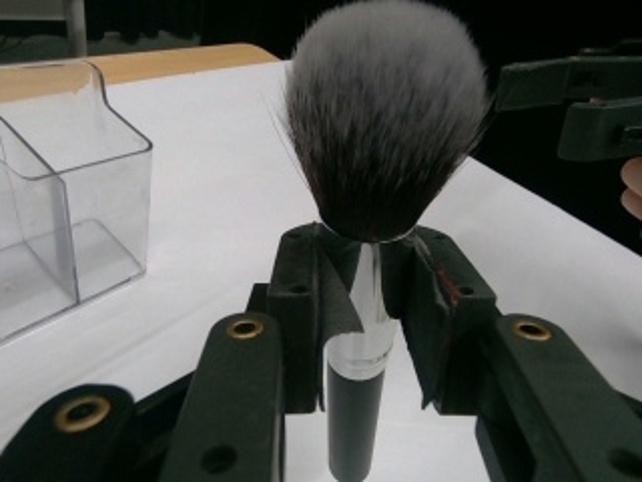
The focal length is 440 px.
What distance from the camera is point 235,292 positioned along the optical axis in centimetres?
26.5

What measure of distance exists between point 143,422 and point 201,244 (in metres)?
0.233

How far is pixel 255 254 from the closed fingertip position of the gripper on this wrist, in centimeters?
18.8

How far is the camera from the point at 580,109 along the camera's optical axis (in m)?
0.178

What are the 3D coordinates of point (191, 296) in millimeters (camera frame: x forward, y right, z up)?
(254, -75, -32)

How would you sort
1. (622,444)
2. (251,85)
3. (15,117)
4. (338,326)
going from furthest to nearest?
(251,85)
(15,117)
(338,326)
(622,444)

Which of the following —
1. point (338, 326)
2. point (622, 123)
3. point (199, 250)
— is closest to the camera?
point (338, 326)

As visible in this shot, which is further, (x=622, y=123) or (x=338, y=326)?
(x=622, y=123)

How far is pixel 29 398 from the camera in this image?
0.188 metres

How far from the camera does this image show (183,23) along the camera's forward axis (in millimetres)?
2305

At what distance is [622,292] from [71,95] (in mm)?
446

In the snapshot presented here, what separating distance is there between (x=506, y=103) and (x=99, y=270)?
239mm

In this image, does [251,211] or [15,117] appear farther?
[251,211]

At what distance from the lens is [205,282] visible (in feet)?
0.867

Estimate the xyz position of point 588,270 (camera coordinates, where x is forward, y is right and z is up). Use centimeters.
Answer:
(40.1, 24.8, -2.7)

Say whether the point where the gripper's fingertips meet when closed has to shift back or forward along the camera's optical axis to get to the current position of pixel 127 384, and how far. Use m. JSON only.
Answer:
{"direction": "forward", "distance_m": 0.091}

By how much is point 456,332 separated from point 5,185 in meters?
0.164

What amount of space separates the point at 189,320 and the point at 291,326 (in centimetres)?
18.0

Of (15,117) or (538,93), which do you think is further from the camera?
(538,93)

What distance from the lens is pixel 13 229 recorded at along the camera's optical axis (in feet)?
0.556

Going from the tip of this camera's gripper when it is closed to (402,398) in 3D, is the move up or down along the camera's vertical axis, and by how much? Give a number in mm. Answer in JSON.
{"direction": "down", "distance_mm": 81}

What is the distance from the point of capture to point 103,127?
0.219 m

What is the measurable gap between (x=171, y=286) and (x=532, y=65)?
23.6 cm

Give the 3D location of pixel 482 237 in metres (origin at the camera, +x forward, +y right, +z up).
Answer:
(0.391, 0.145, 0.003)

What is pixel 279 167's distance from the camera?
1.250 ft

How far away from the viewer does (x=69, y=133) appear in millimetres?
223

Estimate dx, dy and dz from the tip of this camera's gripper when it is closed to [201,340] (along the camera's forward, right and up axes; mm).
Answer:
(121, -74, -46)
